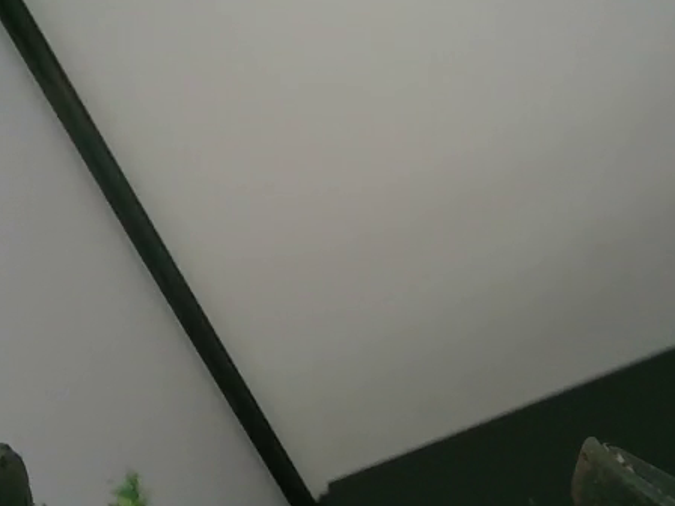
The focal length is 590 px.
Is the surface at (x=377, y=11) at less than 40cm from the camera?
No.
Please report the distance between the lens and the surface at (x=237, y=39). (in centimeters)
~74.1cm.
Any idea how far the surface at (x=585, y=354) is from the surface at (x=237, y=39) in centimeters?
~64.9cm.
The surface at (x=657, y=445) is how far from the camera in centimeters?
~71.9cm.
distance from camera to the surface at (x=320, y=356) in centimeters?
~86.6cm.
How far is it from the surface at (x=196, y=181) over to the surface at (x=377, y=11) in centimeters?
~31.5cm.
